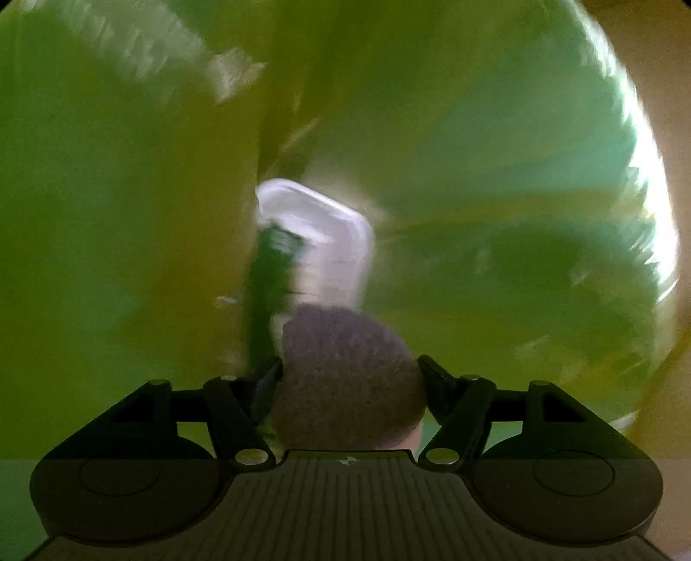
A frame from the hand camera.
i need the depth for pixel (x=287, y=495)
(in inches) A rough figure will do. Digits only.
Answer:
2
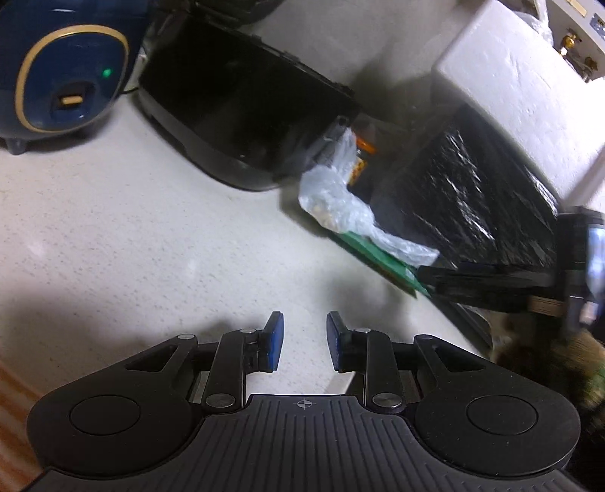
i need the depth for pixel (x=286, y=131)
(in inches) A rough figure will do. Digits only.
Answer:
12
